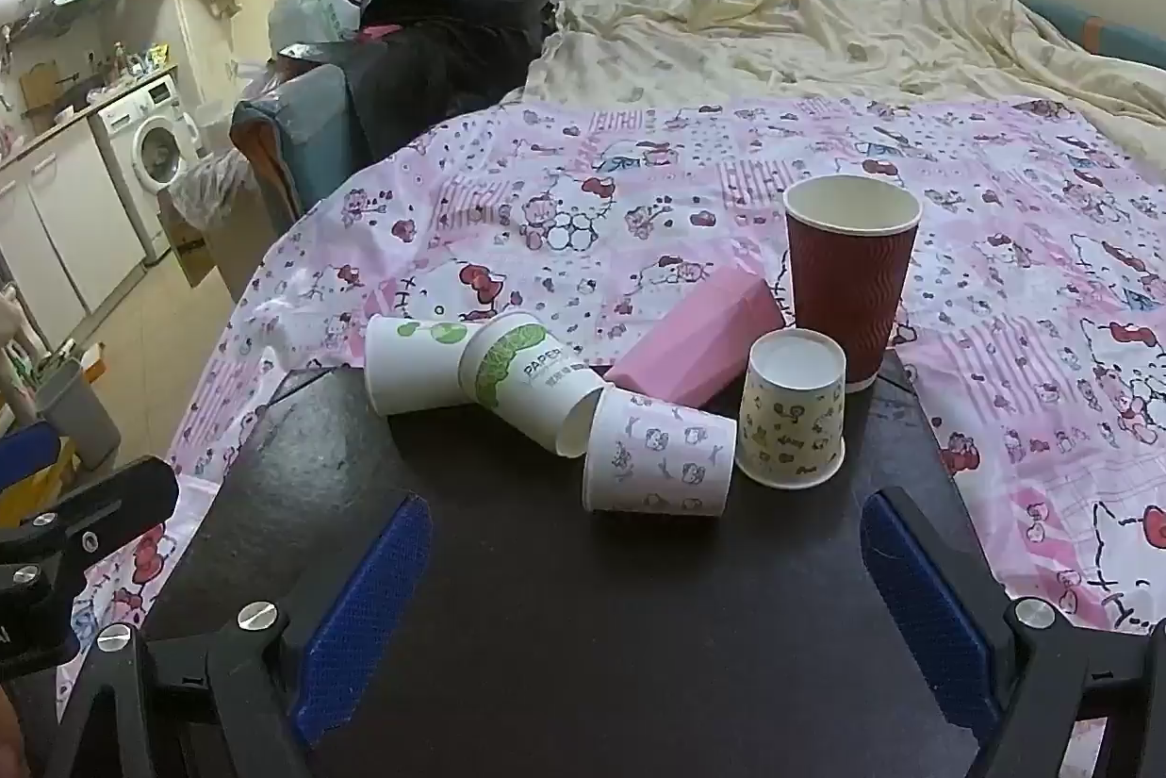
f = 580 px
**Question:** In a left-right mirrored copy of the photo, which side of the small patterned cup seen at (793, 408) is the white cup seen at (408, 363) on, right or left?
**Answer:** right

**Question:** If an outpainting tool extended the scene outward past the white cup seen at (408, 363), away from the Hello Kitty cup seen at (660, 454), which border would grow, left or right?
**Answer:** left

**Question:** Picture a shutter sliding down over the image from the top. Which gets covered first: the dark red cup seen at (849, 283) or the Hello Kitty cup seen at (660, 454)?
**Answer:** the dark red cup

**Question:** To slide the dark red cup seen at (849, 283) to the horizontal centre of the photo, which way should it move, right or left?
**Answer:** left

